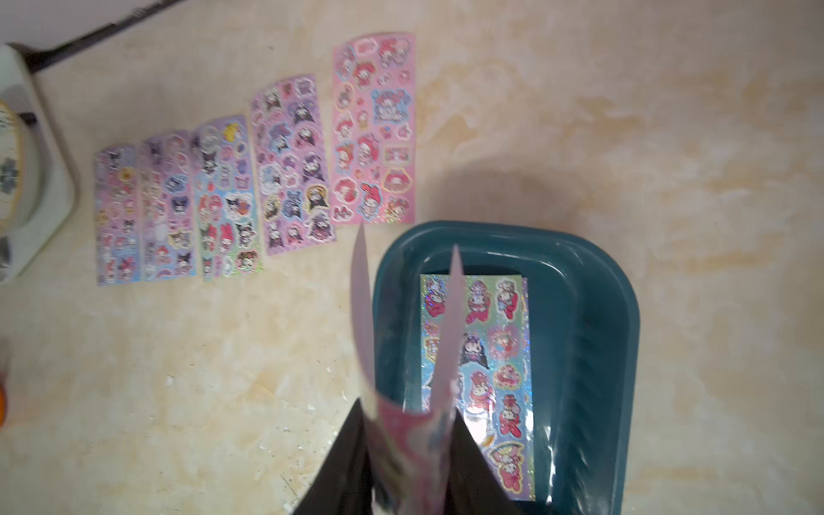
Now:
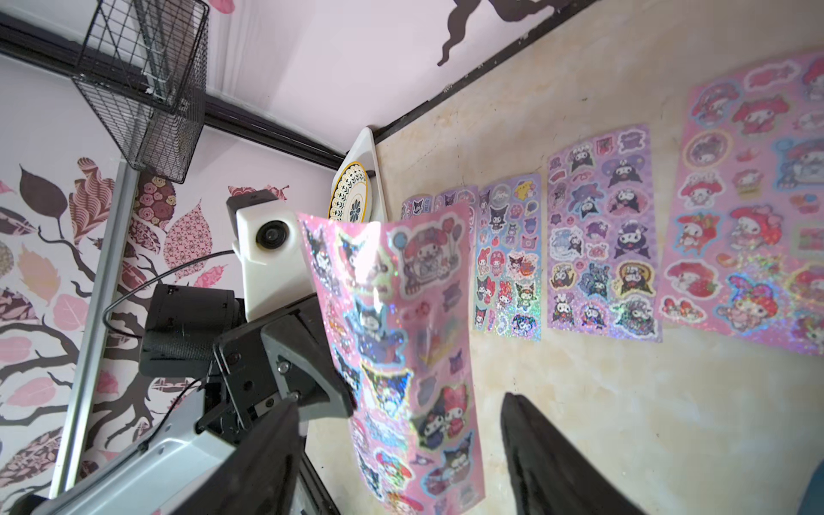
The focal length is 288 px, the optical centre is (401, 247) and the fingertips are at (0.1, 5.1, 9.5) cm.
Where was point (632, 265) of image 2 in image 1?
[314, 188]
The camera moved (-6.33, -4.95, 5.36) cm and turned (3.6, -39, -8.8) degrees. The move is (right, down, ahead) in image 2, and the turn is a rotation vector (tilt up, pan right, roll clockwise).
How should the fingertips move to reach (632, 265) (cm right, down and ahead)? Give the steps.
In image 1: (314, 188)
Lens distortion: small
With the camera's turn undone = (314, 188) rotated by (-3.6, 39, 8.8) degrees = (527, 208)
Parallax in x = 527 − 632 = -105 px
Pixels from centre = 527 − 401 = 126 px
Depth = (focal length × move right − pixels from centre × move ahead) ÷ parallax = (288 × (-6.33) − 126 × 5.36) ÷ (-105) = (-1823.04 − 675.36) ÷ (-105) = -2498.4 ÷ (-105) = 23.8 cm
Right of the camera = (x − centre x) × depth ÷ focal length = (632 − 401) × 23.8 ÷ 288 = 19.1 cm
Down from the camera = (y − centre y) × depth ÷ focal length = (265 − 247) × 23.8 ÷ 288 = 1.5 cm
Offset = (right, down, depth) − fingertips = (19.1, 1.5, 23.8) − (0.1, 5.1, 9.5) = (19.0, -3.6, 14.3) cm
Between the fingers? no
